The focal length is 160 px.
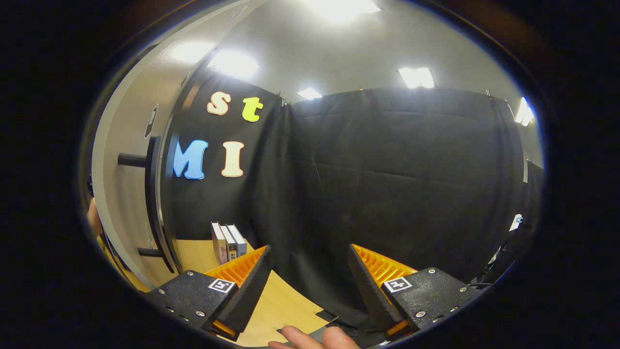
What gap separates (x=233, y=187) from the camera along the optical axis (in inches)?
42.16

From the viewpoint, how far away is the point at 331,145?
95.2 centimetres

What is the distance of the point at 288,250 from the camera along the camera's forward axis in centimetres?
101.1

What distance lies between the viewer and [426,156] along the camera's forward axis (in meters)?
0.581

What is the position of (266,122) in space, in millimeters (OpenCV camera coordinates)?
(-426, -596, 1350)

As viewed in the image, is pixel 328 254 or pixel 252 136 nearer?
pixel 328 254

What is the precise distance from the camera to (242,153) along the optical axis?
1.163m

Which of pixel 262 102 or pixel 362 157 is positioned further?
pixel 262 102

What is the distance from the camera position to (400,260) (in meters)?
0.572

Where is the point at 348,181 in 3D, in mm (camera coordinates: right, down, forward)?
(206, 19, 841)

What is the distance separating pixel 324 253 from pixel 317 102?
1259 millimetres

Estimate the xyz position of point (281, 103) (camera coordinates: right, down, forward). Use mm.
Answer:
(-322, -934, 1513)

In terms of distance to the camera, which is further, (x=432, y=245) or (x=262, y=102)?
(x=262, y=102)

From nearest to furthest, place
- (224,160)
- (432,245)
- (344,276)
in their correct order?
(432,245)
(344,276)
(224,160)

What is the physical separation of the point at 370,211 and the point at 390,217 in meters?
0.111

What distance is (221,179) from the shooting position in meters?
1.000

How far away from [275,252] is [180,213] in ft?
2.463

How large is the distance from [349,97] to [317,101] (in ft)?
0.994

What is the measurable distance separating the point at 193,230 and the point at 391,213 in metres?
1.211

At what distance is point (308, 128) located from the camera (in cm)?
112.3

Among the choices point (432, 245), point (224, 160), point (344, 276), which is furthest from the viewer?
point (224, 160)

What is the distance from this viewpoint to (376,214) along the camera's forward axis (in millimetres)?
706
